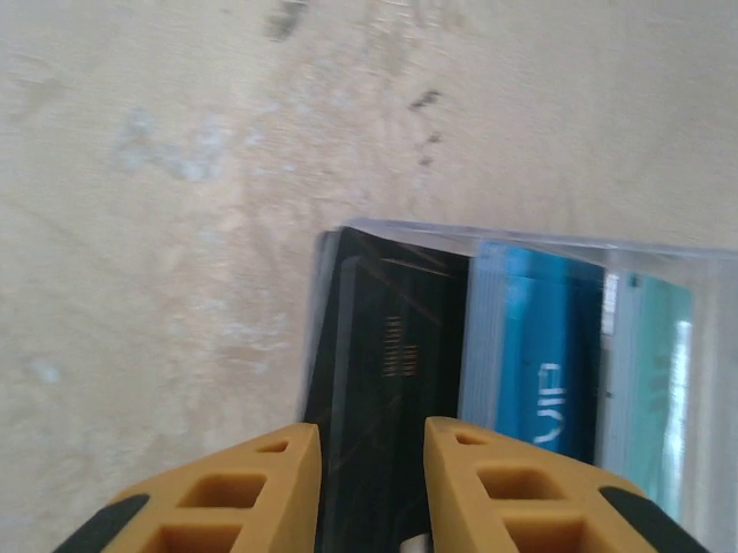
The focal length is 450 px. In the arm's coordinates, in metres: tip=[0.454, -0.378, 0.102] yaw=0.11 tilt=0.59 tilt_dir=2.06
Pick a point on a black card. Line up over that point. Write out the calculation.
Black card: at (386, 346)
Going straight down, the gripper lands at: (372, 433)
Error right in the image ≈ 0.002 m
Error up in the image ≈ 0.018 m
Image right, in the arm's axes = (cos(yaw), sin(yaw)) = (cos(0.11), sin(0.11)) = (0.994, 0.110)
Image up, in the arm's axes = (-sin(yaw), cos(yaw)) = (-0.110, 0.994)
Move = error right × image right + error up × image up = 0.002 × (0.994, 0.110) + 0.018 × (-0.110, 0.994) = (0.000, 0.018) m
Goal = tip + move = (0.454, -0.378) + (0.000, 0.018) = (0.454, -0.360) m
Distance to move = √(0.000² + 0.018²) = 0.018 m
Already lined up (within 0.02 m)? 0.018 < 0.02, so yes
